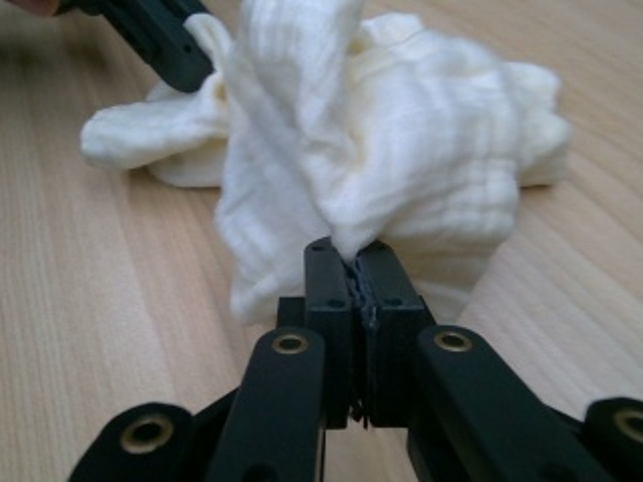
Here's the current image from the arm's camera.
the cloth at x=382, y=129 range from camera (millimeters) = 94
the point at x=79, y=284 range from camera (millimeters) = 155
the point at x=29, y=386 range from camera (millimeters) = 136
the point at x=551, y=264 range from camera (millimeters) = 142
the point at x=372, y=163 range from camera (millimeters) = 93
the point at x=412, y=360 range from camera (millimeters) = 71
